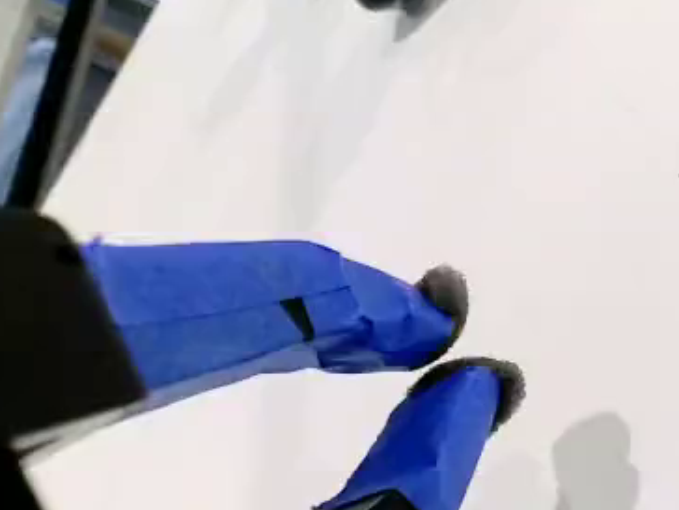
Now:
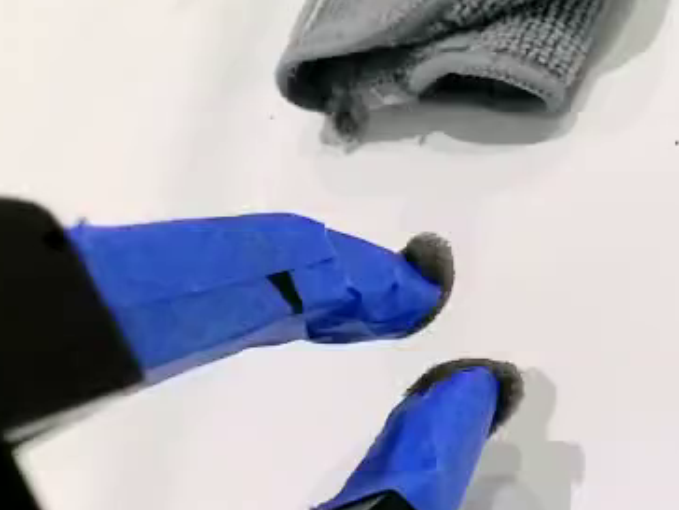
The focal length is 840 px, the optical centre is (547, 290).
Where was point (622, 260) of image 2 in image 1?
[654, 299]
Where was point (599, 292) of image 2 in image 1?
[640, 336]
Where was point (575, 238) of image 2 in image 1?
[607, 294]
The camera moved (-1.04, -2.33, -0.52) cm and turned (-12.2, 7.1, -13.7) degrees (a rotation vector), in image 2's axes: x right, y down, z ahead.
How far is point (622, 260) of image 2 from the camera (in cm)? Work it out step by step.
Same point in image 1: (654, 299)
Lens distortion: small
Corrected for the turn = (654, 299) rotated by (12.2, -7.1, 13.7) degrees = (567, 133)
Shift in y = 133 − 260 = -127 px
Pixels from centre = 133 − 290 = -157 px
Depth = (focal length × move down − pixels from centre × move ahead) / shift = (840 × (-2.33) − (-157) × (-0.52)) / (-127) = (-1957.2 − 81.64) / (-127) = -2038.84 / (-127) = 16.1 cm
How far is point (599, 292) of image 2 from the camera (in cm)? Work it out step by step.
Same point in image 1: (640, 336)
Lens distortion: small
Corrected for the turn = (640, 336) rotated by (12.2, -7.1, 13.7) degrees = (544, 166)
Shift in y = 166 − 292 = -126 px
Pixels from centre = 166 − 290 = -124 px
Depth = (focal length × move down − pixels from centre × move ahead) / shift = (840 × (-2.33) − (-124) × (-0.52)) / (-126) = (-1957.2 − 64.48) / (-126) = -2021.68 / (-126) = 16.0 cm
